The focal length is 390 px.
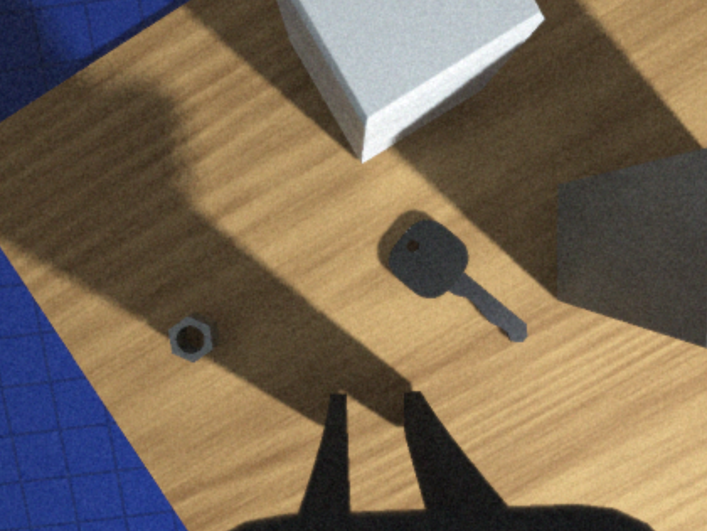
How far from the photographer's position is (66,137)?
0.121 m

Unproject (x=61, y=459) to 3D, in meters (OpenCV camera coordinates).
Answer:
(-0.100, 0.066, 0.132)

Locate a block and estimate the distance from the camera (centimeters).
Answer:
(679, 245), 7.8 centimeters

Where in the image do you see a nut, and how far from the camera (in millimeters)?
[182,341], 123 millimeters

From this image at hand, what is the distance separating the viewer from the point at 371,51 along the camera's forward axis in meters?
0.079

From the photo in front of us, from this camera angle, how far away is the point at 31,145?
0.121 meters

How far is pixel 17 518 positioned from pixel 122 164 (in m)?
0.128

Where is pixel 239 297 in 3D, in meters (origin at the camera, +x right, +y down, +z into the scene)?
(-0.037, 0.010, 0.125)

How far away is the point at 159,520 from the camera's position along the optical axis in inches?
5.26

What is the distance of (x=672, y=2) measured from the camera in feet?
0.390

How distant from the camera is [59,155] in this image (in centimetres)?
12.2

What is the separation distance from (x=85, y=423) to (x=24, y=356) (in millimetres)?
30

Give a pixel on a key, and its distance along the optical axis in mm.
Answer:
(446, 273), 122 mm

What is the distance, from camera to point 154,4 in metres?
0.121

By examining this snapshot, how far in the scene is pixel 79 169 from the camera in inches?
4.81

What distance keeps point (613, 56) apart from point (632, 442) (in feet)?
0.405

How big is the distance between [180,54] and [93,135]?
3.7cm
